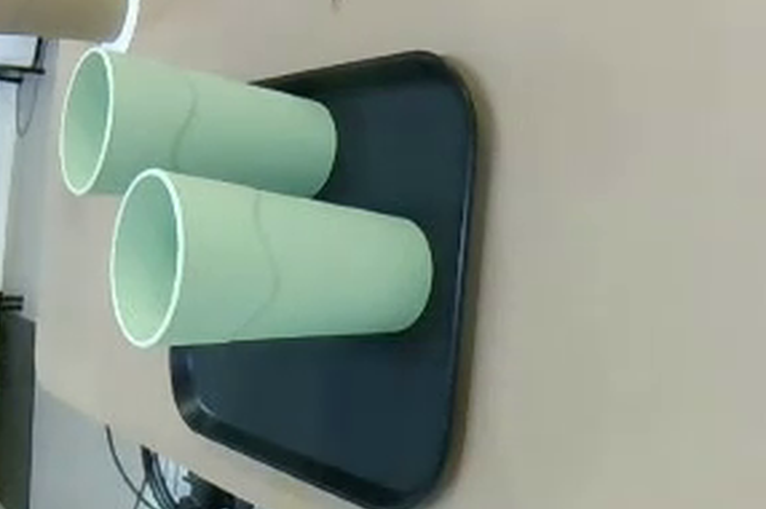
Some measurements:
Q: What's the minimum gripper opening that fits around the cup at (218, 261), in mm? Format: JSON
A: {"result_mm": 71}
Q: Checking: how far is the black tray from my camera right now, in mm? Format: JSON
A: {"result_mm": 599}
Q: How long is the cup at (218, 261) physically, in mm? Format: JSON
A: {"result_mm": 173}
